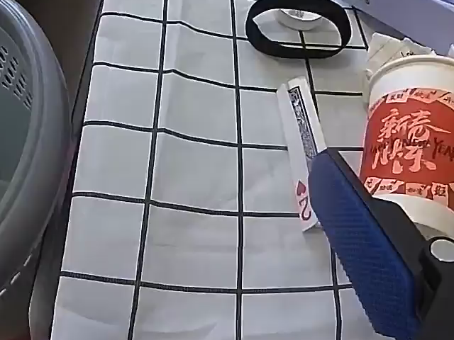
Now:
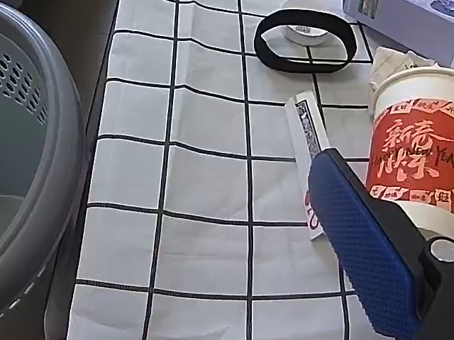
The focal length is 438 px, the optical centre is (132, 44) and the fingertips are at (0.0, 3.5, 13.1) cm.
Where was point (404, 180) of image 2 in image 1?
[400, 173]
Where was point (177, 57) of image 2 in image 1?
[166, 40]
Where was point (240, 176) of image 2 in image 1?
[230, 165]
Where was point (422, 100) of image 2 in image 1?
[419, 90]
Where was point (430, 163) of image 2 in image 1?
[427, 155]
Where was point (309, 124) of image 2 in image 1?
[301, 111]
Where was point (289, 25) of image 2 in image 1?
[282, 9]
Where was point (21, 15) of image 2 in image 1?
out of view
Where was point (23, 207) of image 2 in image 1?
[8, 195]
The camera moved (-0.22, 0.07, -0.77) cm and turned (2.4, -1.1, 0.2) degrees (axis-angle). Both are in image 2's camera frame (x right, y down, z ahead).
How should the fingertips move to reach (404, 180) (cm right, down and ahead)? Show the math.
Match in image 1: (400, 173)
Lens distortion: too large to triangulate
Depth by eye ≈ 15.6 cm
Right of the camera ≈ 11.8 cm
Down from the camera ≈ 5.9 cm
Offset = (right, down, depth) − fingertips = (11.8, 5.9, 15.6) − (0.0, 3.5, 13.1) = (11.8, 2.4, 2.5) cm
Between the fingers? no
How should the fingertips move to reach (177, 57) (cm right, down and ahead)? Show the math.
Match in image 1: (166, 40)
Lens distortion: small
With the camera's turn undone = (166, 40) rotated by (-2.4, 1.1, -0.2) degrees = (175, 58)
Shift in x = 175 − 177 = -2 px, too small to triangulate
Depth by eye ≈ 26.7 cm
Right of the camera = (x − centre x) × depth ÷ focal length = (177 − 132) × 26.7 ÷ 438 = 2.7 cm
Down from the camera = (y − centre y) × depth ÷ focal length = (57 − 44) × 26.7 ÷ 438 = 0.8 cm
Offset = (right, down, depth) − fingertips = (2.7, 0.8, 26.7) − (0.0, 3.5, 13.1) = (2.7, -2.7, 13.6) cm
Between the fingers? no
